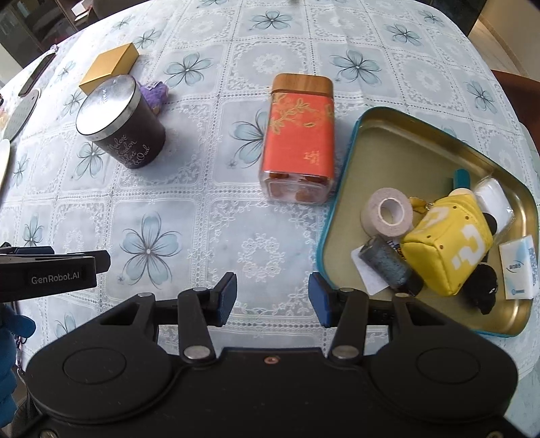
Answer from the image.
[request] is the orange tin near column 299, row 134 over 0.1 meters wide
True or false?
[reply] false
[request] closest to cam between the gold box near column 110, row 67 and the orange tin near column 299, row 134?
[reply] the orange tin
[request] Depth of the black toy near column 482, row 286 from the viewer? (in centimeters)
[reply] approximately 19.0 centimeters
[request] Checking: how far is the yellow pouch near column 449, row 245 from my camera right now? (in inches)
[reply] approximately 6.6 inches
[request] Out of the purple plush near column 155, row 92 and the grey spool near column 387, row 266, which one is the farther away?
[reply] the purple plush
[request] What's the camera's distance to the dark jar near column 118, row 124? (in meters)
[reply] approximately 0.194 meters
